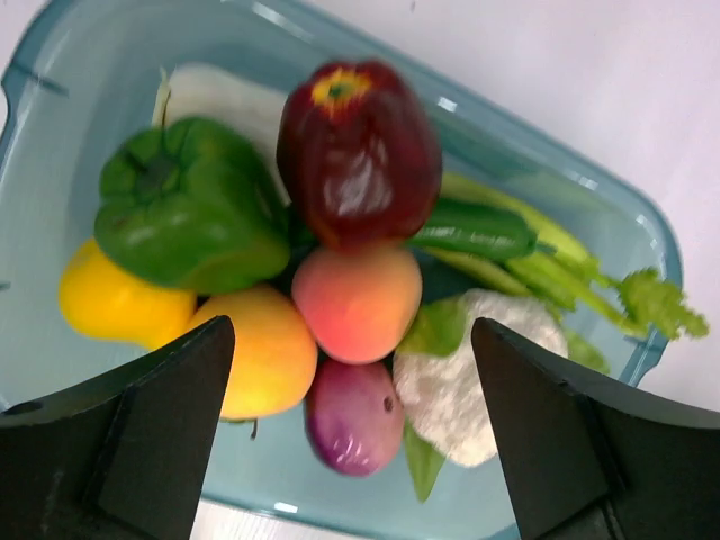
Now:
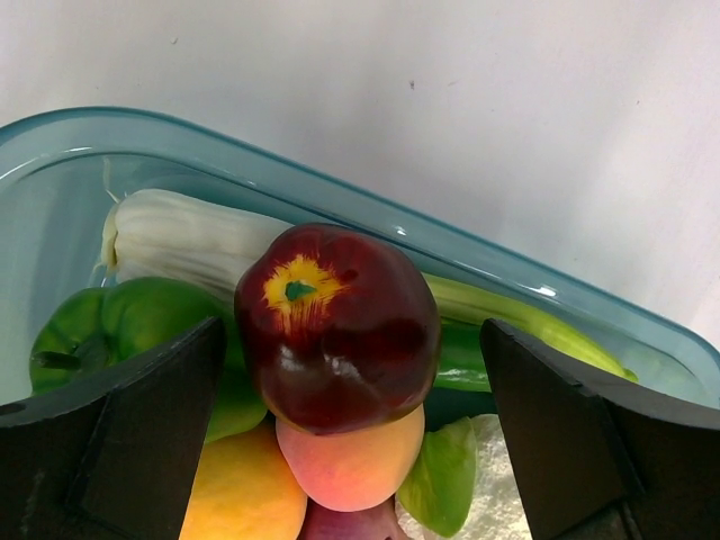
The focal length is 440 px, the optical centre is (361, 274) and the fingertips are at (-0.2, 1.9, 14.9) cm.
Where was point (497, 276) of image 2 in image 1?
[487, 133]
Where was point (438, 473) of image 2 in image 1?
[435, 319]
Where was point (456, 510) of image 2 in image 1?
[451, 340]
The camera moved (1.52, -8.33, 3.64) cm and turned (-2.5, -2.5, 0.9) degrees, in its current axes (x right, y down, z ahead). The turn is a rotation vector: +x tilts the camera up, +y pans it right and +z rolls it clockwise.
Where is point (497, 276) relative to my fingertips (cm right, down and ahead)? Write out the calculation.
Same point in image 1: (487, 133)
Lens distortion: small
With the camera's turn undone = (487, 133) rotated by (2.5, 2.5, -0.9) degrees = (508, 107)
Disparity in y = 107 - 276 = -169 px
Pixels from centre = 107 - 274 = -167 px
Depth = (focal length * move down - pixels from centre * move ahead) / disparity = (440 * (-8.33) - (-167) * 3.64) / (-169) = (-3665.2 - (-607.88)) / (-169) = -3057.32 / (-169) = 18.1 cm
Right of the camera = (x - centre x) * depth / focal length = (497 - 361) * 18.1 / 440 = 5.6 cm
Down from the camera = (y - centre y) * depth / focal length = (276 - 274) * 18.1 / 440 = 0.1 cm
Offset = (right, down, depth) - fingertips = (5.6, 0.1, 18.1) - (-0.2, 1.9, 14.9) = (5.8, -1.8, 3.2) cm
Between the fingers? no
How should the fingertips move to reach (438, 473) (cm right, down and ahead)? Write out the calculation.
Same point in image 1: (435, 319)
Lens distortion: small
With the camera's turn undone = (435, 319) rotated by (2.5, 2.5, -0.9) degrees = (455, 299)
Disparity in y = 299 - 473 = -174 px
Pixels from centre = 299 - 274 = 25 px
Depth = (focal length * move down - pixels from centre * move ahead) / disparity = (440 * (-8.33) - 25 * 3.64) / (-174) = (-3665.2 - 91) / (-174) = -3756.2 / (-174) = 21.6 cm
Right of the camera = (x - centre x) * depth / focal length = (438 - 361) * 21.6 / 440 = 3.8 cm
Down from the camera = (y - centre y) * depth / focal length = (473 - 274) * 21.6 / 440 = 9.8 cm
Offset = (right, down, depth) - fingertips = (3.8, 9.8, 21.6) - (-0.2, 1.9, 14.9) = (4.0, 7.9, 6.7) cm
Between the fingers? no
